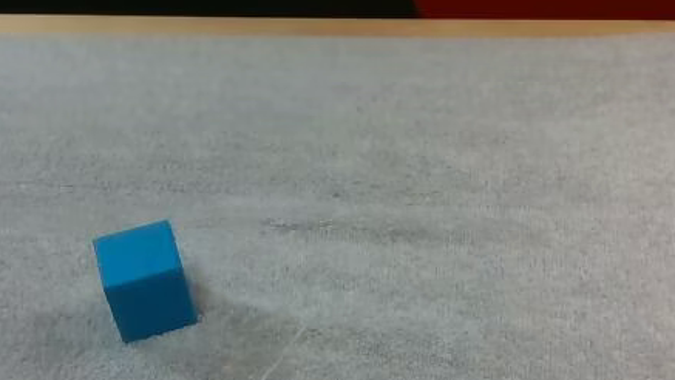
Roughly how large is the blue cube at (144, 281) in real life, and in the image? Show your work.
Real span ≈ 5.6 cm
Endpoints: (129, 229), (159, 334)
Span in the image = √((159 − 129)² + (334 − 229)²) = 109 px
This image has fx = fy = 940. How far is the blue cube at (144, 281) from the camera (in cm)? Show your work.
Depth = focal length × real span ÷ span in the image = 940 × 5.6 ÷ 109 = 48.3 cm
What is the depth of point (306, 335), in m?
0.471
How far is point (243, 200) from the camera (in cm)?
56.3
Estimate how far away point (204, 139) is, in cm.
61.8
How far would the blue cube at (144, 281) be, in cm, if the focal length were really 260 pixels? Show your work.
Depth = focal length × real span ÷ span in the image = 260 × 5.6 ÷ 109 = 13.4 cm
